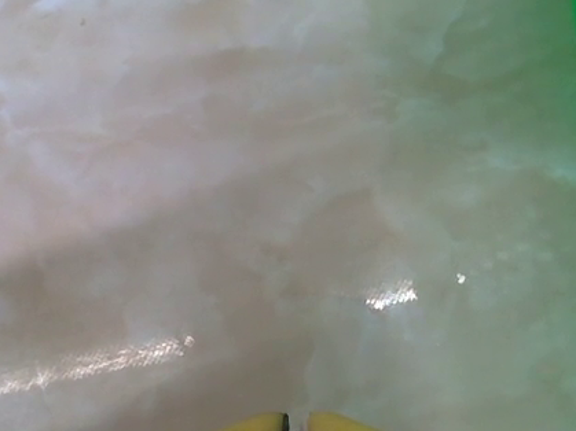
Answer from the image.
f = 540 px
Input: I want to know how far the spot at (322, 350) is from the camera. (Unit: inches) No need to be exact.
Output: Around 6 inches.
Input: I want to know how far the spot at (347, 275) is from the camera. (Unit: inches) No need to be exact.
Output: Around 6 inches.
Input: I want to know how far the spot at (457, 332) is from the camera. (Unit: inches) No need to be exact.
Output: Around 6 inches.
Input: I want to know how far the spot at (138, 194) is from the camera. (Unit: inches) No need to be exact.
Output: Around 6 inches.
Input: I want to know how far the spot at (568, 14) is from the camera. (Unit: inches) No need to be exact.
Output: Around 6 inches.
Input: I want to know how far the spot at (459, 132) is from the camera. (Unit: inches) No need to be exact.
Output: Around 6 inches.
